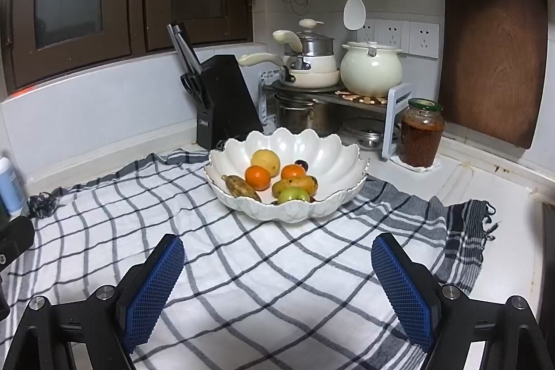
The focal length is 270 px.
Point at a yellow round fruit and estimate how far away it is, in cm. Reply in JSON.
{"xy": [265, 161], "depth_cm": 50.7}
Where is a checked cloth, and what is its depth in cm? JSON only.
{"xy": [256, 280], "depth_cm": 31.7}
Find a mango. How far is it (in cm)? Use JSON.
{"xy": [299, 183], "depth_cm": 43.5}
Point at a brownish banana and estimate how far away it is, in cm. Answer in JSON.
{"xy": [240, 186], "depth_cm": 44.1}
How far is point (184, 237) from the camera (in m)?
0.388
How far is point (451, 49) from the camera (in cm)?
51.4
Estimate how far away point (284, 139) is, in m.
0.596
